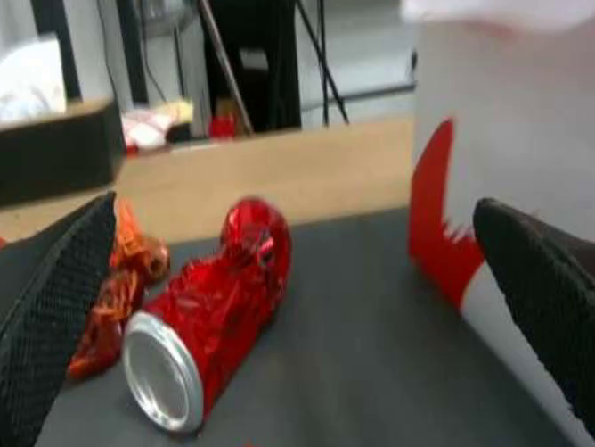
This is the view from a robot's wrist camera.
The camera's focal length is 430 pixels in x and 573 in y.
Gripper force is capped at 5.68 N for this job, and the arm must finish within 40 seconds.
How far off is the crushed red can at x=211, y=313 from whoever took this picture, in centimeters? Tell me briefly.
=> Close to 25.3cm.
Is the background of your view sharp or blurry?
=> Blurry
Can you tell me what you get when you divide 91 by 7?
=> Dividing 91 by 7 gives 13.
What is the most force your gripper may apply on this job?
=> My gripper may apply at most 5.68 N.
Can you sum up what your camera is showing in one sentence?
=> A crumpled red can lies on a dark surface beside some crumpled orange-red items, with a white and red object on the right and a blurry, cluttered background.
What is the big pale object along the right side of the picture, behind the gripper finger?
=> A white object with red markings
